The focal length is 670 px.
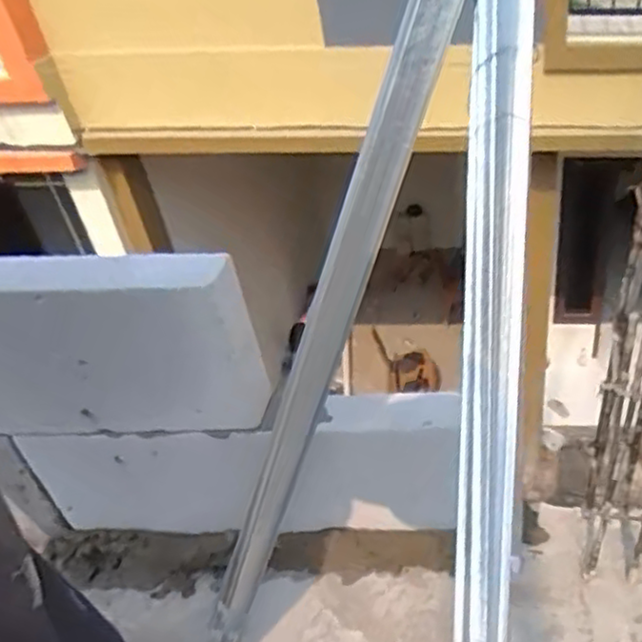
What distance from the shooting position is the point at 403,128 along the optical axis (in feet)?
1.918

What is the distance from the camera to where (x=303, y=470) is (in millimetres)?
922

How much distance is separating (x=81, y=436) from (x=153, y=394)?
133 millimetres

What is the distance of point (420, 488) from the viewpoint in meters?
0.854

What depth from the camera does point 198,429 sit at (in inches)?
35.17

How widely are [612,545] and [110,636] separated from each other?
64.1cm

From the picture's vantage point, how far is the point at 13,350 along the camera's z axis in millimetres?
885

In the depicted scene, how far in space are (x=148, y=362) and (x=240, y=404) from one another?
0.110 m

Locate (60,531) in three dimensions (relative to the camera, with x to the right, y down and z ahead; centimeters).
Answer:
(-35.7, 31.5, 104.2)

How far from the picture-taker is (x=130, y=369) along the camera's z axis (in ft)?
2.836

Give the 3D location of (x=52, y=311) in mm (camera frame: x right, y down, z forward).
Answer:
(-273, 6, 840)

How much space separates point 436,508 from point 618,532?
0.290 metres

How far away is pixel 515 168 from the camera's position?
50.9 centimetres

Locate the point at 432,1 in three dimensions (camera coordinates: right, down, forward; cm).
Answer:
(9.1, -22.7, 54.6)

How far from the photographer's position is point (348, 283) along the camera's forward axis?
71.3 cm

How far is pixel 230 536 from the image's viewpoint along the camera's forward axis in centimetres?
98.1
